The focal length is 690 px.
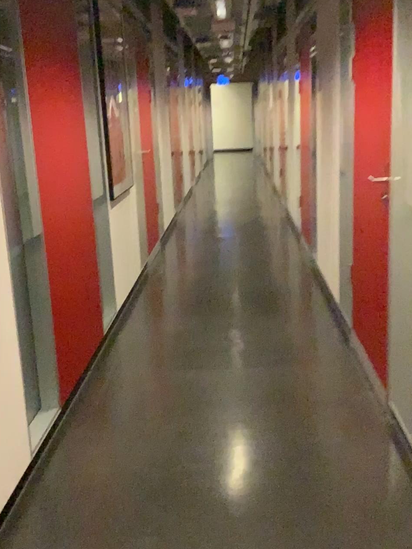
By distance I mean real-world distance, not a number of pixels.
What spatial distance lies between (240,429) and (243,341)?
1.18 meters

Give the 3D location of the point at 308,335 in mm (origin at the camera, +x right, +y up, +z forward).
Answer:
(632, -377, 4280)

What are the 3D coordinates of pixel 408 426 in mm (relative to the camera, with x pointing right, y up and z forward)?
(791, -593, 2713)

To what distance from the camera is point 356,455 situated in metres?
2.81

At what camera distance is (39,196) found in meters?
3.13

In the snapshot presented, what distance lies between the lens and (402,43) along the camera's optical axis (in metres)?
2.56

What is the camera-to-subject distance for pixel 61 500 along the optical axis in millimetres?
2554

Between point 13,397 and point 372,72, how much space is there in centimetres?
215

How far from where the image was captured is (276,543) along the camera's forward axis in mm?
2257

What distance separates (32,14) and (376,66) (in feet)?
5.21

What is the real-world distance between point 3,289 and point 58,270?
828 millimetres

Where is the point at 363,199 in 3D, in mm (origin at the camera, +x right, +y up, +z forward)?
(803, 384, 3539)

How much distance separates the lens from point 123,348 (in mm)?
4197

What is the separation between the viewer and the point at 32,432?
2.82m

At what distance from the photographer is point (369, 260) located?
11.2 ft

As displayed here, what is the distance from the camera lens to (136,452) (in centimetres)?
290
